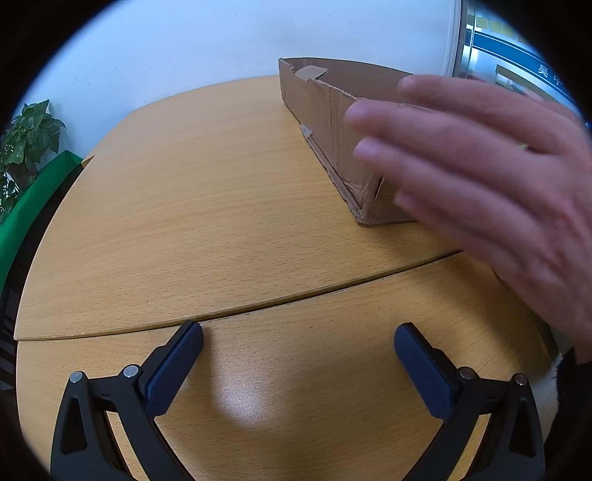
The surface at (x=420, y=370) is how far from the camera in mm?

83 mm.

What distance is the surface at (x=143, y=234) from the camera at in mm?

184 mm.

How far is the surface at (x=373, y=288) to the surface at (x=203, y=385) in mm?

129 mm.

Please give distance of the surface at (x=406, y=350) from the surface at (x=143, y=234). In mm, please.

234 mm.

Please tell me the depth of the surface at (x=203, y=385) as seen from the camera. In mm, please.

114 mm.

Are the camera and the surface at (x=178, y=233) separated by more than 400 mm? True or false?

False.

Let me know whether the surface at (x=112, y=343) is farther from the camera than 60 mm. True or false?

True.

